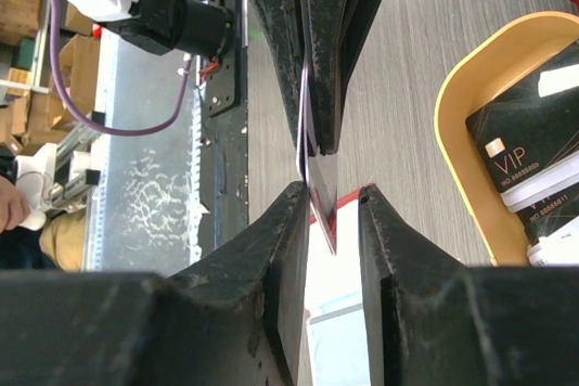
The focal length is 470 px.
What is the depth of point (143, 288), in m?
0.034
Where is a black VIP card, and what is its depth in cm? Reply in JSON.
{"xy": [566, 104], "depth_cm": 25.4}
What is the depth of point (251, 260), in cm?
8.6
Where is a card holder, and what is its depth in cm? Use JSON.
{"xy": [535, 38], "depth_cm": 26.1}
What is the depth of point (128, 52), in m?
0.871
